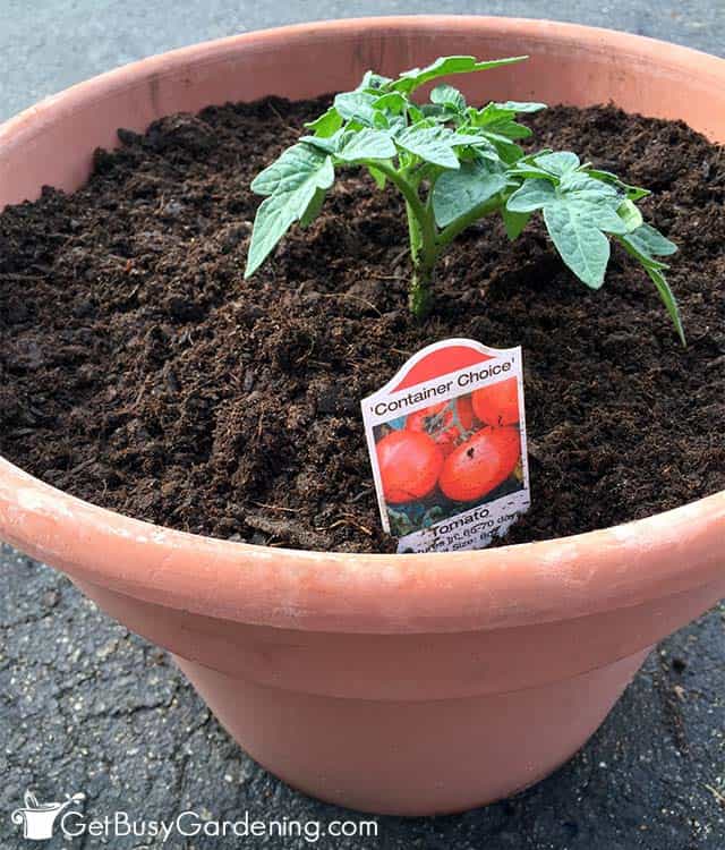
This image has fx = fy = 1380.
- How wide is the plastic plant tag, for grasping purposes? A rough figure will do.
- Maybe 6 centimetres.
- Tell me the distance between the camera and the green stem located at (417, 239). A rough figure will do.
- 62 centimetres from the camera.
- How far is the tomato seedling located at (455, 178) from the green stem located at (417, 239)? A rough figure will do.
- They're about 7 centimetres apart.
